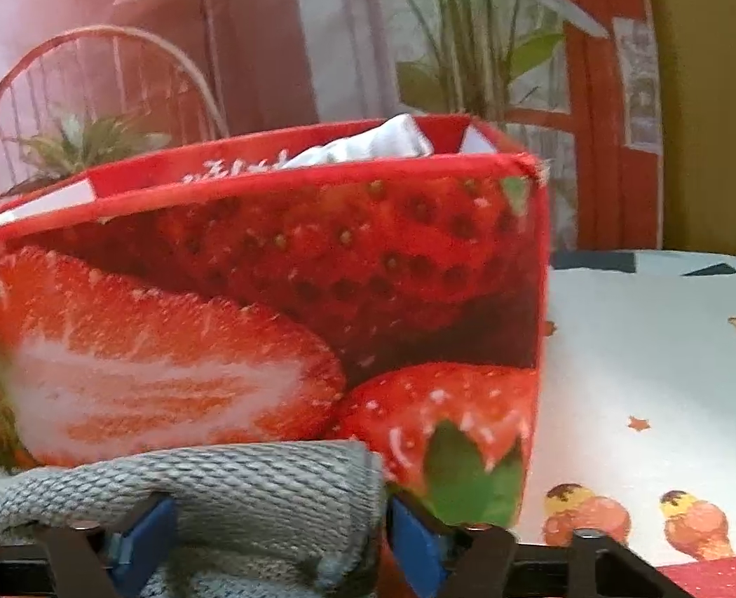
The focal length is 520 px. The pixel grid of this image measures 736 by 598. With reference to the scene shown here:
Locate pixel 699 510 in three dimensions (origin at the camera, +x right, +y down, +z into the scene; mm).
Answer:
(142, 79, 173)

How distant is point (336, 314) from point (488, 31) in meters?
0.500

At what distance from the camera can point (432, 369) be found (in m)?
0.155

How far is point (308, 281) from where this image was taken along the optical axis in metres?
0.149

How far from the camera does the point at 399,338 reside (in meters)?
0.152

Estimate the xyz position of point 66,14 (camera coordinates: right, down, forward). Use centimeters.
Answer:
(-37.4, -40.1, 54.1)

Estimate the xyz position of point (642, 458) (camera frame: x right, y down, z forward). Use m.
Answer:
(0.127, 0.066, 0.206)

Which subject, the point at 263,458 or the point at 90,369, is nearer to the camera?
the point at 263,458

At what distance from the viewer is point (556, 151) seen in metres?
0.558

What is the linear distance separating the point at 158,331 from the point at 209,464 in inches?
2.34

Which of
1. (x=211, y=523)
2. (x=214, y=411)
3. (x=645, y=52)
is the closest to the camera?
(x=211, y=523)

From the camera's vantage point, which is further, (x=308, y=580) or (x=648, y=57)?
(x=648, y=57)

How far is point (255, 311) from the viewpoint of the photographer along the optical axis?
15.4 centimetres

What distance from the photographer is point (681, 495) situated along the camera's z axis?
18.2 centimetres

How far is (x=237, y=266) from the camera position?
14.9 cm

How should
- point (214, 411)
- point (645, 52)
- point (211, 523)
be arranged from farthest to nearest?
1. point (645, 52)
2. point (214, 411)
3. point (211, 523)

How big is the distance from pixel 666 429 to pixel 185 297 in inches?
8.84

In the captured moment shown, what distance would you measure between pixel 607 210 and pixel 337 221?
1.732 ft

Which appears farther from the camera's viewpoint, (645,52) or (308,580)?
(645,52)

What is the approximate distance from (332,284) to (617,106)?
53.1cm

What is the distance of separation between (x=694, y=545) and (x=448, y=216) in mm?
156

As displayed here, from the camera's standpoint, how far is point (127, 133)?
60.5 centimetres

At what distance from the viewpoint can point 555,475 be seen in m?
0.205
